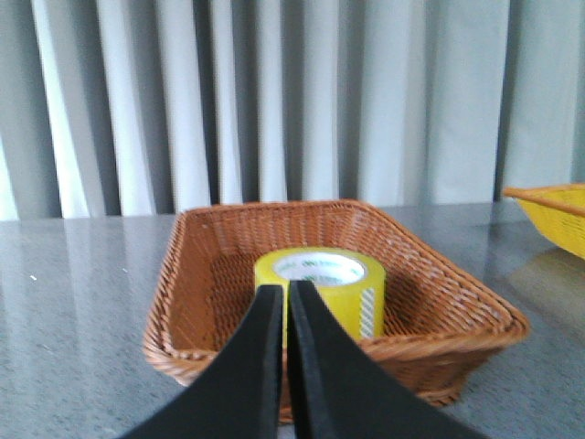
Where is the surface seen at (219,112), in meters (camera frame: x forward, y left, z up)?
(0.753, 0.123, 0.145)

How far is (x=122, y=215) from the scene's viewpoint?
76.9 centimetres

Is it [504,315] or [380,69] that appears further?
[380,69]

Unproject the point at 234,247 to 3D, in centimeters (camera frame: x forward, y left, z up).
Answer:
(55.2, 7.2, -5.9)

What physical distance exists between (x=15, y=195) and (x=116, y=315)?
1.375 feet

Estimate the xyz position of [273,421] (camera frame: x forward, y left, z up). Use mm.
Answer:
(72, 3, -35)

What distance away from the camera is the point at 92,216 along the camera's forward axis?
751 mm

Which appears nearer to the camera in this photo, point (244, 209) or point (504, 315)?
point (504, 315)

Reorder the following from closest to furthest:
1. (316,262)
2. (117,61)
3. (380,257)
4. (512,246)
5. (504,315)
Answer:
(504,315) < (316,262) < (380,257) < (512,246) < (117,61)

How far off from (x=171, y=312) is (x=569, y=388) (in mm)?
285

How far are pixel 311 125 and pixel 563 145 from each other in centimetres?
42.2

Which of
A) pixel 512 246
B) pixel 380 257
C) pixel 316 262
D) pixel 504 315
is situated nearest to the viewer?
pixel 504 315

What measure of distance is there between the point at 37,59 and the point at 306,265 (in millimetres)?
583

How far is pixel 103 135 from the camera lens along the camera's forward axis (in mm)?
750

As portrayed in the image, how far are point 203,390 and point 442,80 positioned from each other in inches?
30.80

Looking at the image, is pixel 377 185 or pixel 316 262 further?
pixel 377 185

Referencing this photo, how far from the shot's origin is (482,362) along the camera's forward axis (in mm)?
286

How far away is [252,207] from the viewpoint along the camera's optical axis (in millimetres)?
560

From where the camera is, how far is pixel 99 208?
75.9 cm

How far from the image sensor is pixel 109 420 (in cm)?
29.2

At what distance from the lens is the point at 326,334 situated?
86 mm

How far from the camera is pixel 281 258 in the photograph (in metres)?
0.403

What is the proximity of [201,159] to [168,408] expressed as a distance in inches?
28.50
